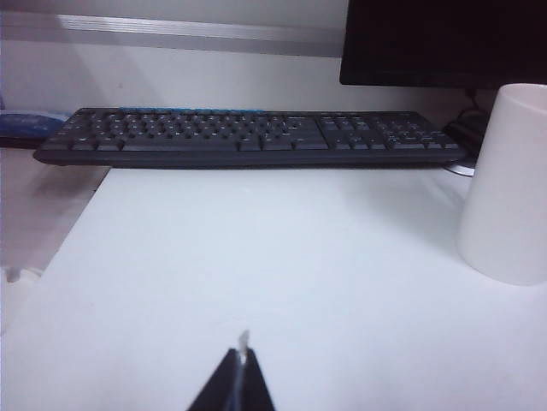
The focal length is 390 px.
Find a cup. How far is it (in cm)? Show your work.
Pixel: (508, 184)
Endpoints: (502, 87), (502, 280)
Span in the image = 280 - 87 = 193 px
Actual span ≈ 13.3 cm
Distance from the camera = focal length * actual span / span in the image = 390 * 13.3 / 193 = 26.9 cm
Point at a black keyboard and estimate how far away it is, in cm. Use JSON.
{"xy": [249, 135], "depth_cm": 42.4}
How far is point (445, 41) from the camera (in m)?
0.396
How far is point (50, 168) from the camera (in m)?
0.492
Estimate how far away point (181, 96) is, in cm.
59.1
